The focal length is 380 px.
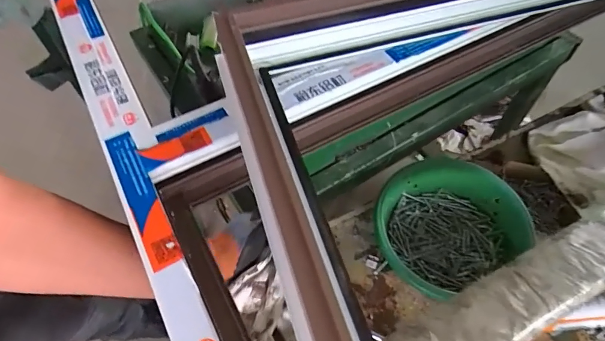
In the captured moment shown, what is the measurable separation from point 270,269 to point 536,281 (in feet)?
0.84

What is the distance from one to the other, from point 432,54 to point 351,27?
0.353 ft

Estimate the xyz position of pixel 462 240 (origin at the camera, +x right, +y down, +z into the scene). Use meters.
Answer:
(0.255, 0.112, 0.604)

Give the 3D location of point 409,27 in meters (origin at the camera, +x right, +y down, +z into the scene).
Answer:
(0.128, -0.172, 0.456)

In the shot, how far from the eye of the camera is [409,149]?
618mm

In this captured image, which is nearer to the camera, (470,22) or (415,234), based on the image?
(470,22)

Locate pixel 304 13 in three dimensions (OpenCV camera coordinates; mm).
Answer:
(2, -165, 399)

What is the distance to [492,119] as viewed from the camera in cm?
151.6

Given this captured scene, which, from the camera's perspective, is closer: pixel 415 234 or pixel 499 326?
pixel 499 326

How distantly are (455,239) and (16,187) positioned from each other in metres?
0.57

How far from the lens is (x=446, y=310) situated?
1.130ft

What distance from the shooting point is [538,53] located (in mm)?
692

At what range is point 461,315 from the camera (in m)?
0.34

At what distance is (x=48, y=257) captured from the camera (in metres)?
0.31

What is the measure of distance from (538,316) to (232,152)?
32.5cm

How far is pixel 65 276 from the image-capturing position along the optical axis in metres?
0.33

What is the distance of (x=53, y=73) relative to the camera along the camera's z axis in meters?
0.79

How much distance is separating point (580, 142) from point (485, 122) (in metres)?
0.86

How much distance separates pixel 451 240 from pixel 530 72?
36.0 centimetres

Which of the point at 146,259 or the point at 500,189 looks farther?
the point at 500,189

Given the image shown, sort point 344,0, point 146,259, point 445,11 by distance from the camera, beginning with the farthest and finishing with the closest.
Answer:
1. point 445,11
2. point 344,0
3. point 146,259

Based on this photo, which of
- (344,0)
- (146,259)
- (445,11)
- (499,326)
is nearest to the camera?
(146,259)

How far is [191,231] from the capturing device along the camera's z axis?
15.29 inches
